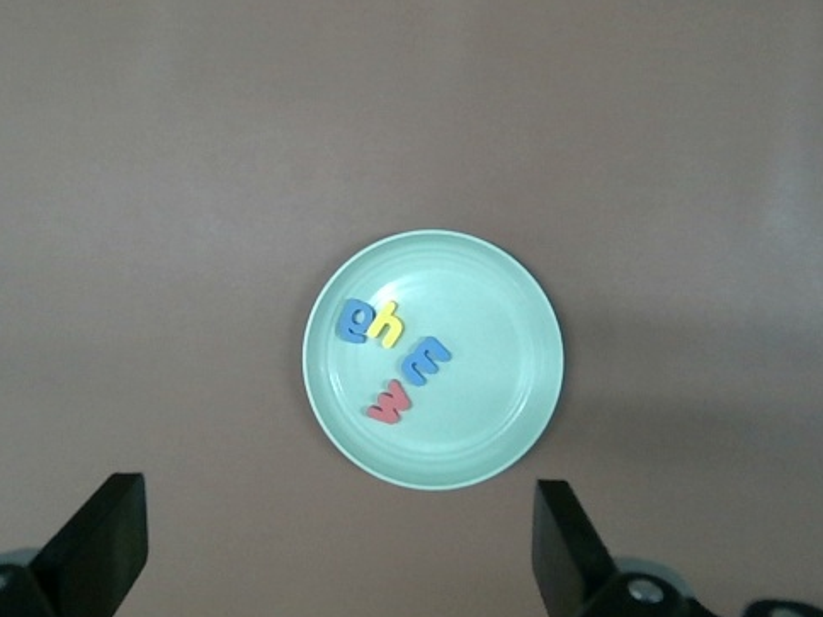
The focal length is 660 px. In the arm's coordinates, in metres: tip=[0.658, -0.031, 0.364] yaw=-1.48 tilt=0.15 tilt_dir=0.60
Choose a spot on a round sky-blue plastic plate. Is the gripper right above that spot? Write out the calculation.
Round sky-blue plastic plate: at (476, 415)
Where the gripper would land: (406, 361)
Error right in the image ≈ 0.055 m
Error up in the image ≈ -0.043 m
Image right, in the arm's axes = (cos(yaw), sin(yaw)) = (cos(-1.48), sin(-1.48)) = (0.091, -0.996)
Image up, in the arm's axes = (-sin(yaw), cos(yaw)) = (0.996, 0.091)
Move = error right × image right + error up × image up = 0.055 × (0.091, -0.996) + (-0.043) × (0.996, 0.091) = (-0.038, -0.059) m
Goal = tip + move = (0.658, -0.031) + (-0.038, -0.059) = (0.620, -0.090) m
Distance to move = √((-0.038)² + (-0.059)²) = 0.070 m
Lined up (within 0.02 m)? 0.070 ≥ 0.02, so no
